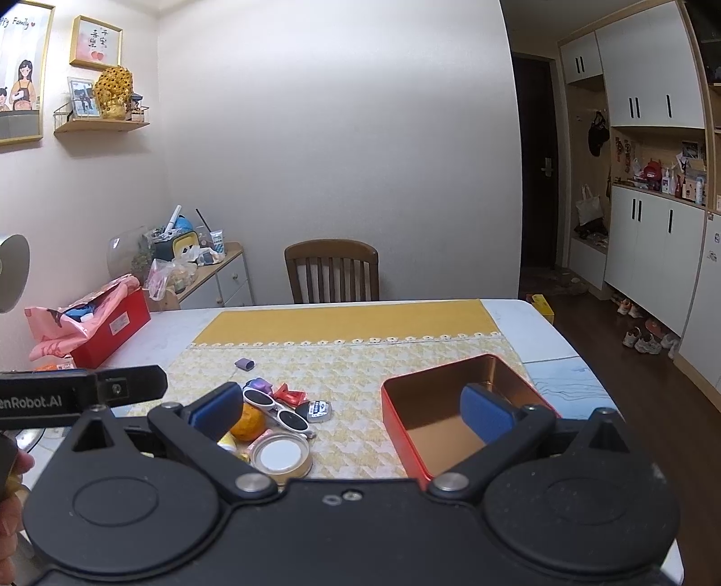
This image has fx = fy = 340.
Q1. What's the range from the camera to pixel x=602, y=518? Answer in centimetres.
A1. I'd say 3.7 cm.

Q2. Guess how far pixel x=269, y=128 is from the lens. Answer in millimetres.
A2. About 1259 mm from the camera.

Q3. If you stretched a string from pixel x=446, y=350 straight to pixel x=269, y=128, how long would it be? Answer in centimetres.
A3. Roughly 119.7 cm.

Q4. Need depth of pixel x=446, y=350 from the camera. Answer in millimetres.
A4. The camera is 605 mm from pixel x=446, y=350.

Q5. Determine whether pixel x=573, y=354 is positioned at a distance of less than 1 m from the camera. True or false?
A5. True

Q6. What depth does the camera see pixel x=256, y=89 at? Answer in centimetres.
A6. It's roughly 118.5 cm from the lens.

